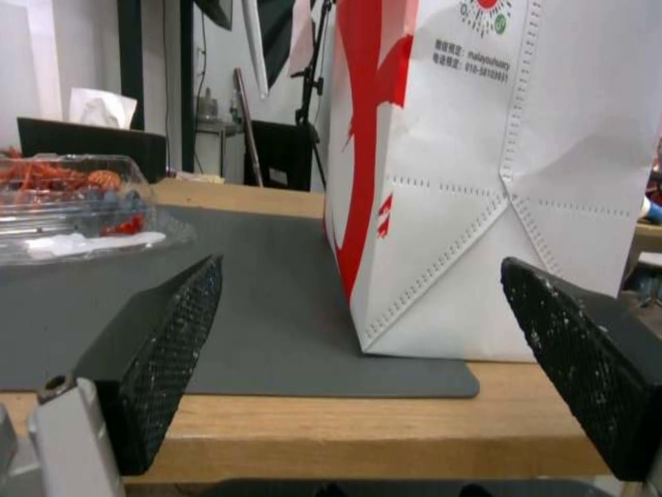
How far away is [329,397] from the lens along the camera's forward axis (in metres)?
0.194

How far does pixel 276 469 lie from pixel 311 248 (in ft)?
0.920

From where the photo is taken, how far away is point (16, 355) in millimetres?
208

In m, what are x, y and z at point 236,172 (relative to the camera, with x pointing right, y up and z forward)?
(-0.685, 0.396, 2.368)

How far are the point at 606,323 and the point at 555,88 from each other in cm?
17.9

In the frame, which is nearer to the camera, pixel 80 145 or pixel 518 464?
pixel 518 464

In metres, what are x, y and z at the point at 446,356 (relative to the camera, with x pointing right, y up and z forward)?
(0.082, -0.059, 0.241)

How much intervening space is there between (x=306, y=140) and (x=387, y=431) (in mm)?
2091

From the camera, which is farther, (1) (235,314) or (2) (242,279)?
(2) (242,279)

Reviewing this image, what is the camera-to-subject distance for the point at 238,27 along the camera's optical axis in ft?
8.306

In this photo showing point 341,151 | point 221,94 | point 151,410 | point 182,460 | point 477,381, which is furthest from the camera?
point 221,94

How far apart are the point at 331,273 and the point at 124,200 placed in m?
0.294

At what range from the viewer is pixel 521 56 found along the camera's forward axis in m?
0.209

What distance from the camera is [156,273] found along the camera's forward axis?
332 millimetres

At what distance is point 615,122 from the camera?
22.1cm

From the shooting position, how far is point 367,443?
0.560 ft

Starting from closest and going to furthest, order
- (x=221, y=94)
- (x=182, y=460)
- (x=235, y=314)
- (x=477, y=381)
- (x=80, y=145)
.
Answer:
(x=182, y=460)
(x=477, y=381)
(x=235, y=314)
(x=80, y=145)
(x=221, y=94)

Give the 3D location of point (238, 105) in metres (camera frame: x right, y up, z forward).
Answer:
(-0.740, 0.831, 2.613)

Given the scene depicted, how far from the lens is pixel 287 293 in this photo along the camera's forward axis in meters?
0.310

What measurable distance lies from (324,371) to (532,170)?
17.0cm

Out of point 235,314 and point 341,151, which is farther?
point 341,151

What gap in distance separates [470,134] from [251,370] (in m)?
0.179

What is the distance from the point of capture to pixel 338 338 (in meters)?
0.251
